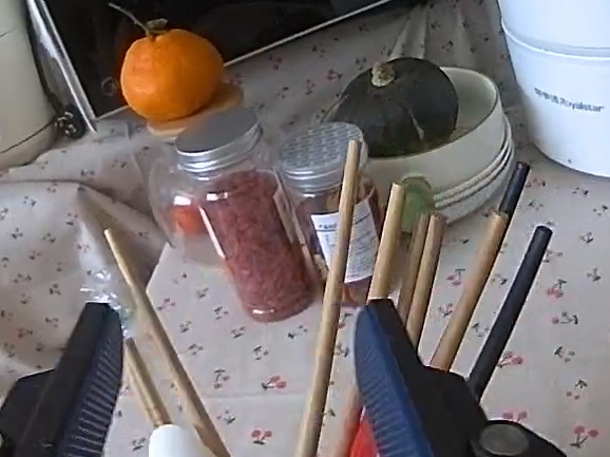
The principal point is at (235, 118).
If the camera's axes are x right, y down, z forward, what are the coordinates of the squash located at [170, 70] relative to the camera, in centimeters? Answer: (-5.5, -6.3, 49.7)
